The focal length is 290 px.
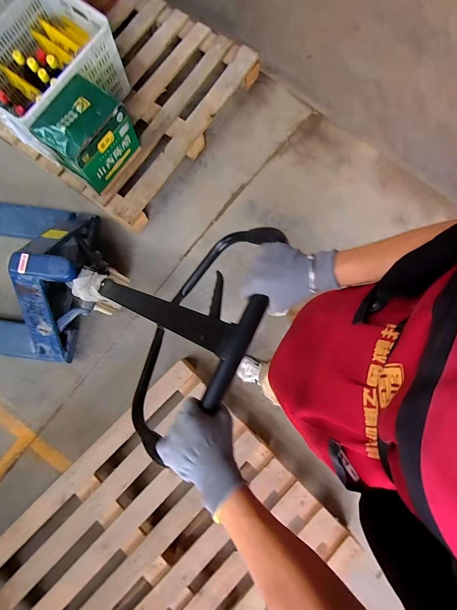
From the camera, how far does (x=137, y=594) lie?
1093 millimetres

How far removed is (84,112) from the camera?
1090mm

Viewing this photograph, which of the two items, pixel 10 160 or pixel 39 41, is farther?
pixel 10 160

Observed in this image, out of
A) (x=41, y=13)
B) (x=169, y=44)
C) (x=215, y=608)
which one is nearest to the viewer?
(x=215, y=608)

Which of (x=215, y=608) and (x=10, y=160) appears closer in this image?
(x=215, y=608)

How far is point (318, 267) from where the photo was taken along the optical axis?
0.380m

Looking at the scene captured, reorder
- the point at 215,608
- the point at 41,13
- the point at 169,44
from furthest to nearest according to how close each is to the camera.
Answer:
the point at 169,44 → the point at 41,13 → the point at 215,608

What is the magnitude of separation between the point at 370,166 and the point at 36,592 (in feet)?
7.755

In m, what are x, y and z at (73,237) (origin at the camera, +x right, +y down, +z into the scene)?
(-0.647, -0.283, 1.214)

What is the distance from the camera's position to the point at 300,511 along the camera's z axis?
3.681 feet

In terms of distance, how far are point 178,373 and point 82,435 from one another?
22.84 inches

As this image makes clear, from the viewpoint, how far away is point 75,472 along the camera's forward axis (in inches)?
44.68

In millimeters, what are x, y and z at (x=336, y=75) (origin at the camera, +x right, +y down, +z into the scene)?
(580, -1229, 1560)

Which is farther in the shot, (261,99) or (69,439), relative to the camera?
(261,99)

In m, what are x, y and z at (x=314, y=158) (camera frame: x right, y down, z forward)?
(0.441, -0.749, 1.488)

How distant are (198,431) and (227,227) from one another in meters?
1.202

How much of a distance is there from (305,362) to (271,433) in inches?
32.43

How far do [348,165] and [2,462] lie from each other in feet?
7.015

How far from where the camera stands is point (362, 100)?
1575 mm

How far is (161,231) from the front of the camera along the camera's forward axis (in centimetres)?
143.4

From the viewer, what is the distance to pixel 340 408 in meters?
0.420

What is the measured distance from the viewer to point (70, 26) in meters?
1.255

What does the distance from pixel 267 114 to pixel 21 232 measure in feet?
4.479
